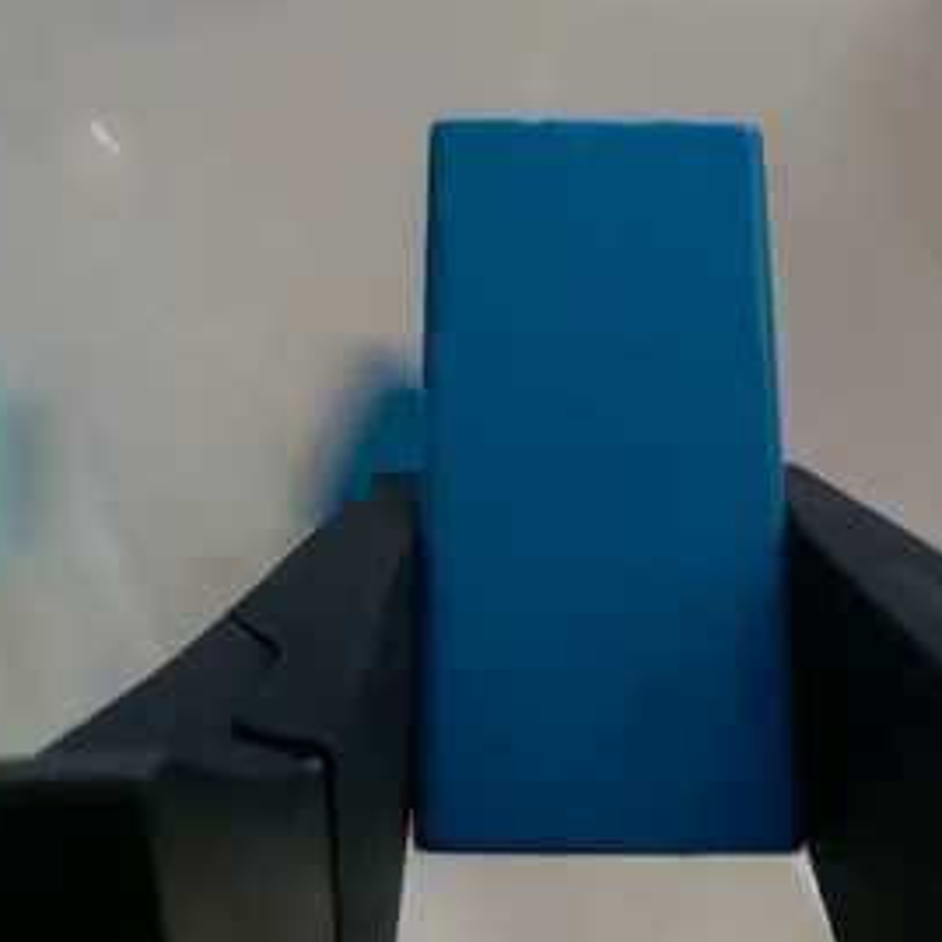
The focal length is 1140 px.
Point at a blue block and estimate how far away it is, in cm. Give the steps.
Location: (597, 474)
Opposite edges: (601, 119), (609, 854)
Apparent size = √((609 − 601)² + (854 − 119)²) = 735 px
Actual size ≈ 5.9 cm
Distance from the camera = focal length × actual size / apparent size = 1140 × 5.9 / 735 = 9.2 cm
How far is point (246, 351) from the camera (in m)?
0.202
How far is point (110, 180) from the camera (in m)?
0.205
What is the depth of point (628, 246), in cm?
9.6
